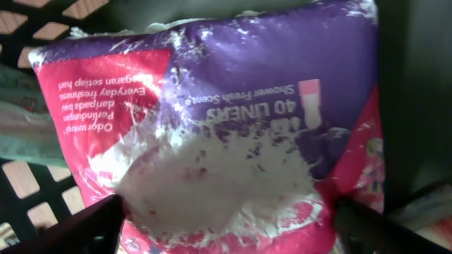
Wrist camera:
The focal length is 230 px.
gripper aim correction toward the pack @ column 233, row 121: 0.003 metres to the right, then 0.038 metres up
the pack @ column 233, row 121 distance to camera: 0.083 metres
